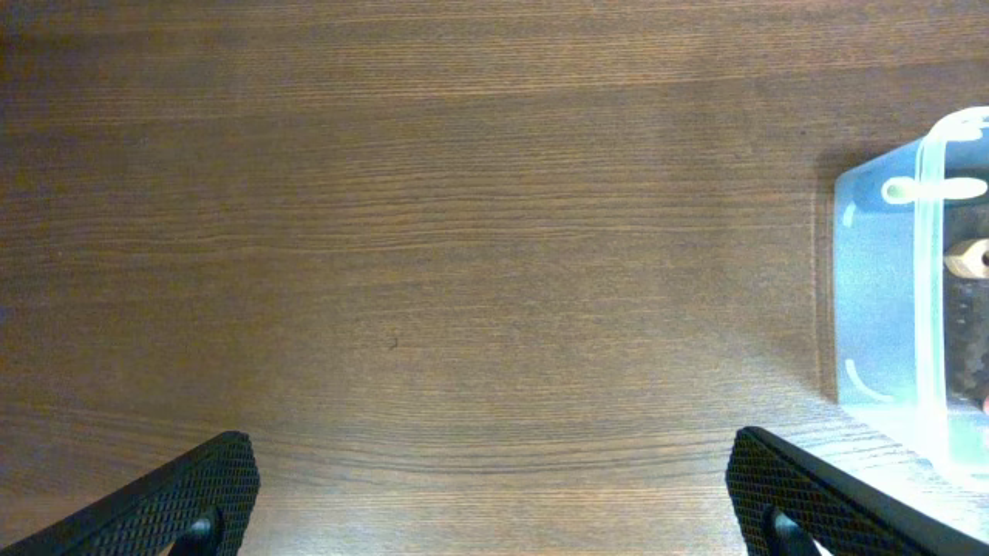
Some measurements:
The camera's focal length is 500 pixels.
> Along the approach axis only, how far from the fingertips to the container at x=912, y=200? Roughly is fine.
Roughly 0.17 metres ahead of the tips.
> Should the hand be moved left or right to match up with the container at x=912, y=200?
For the container at x=912, y=200, it's right.
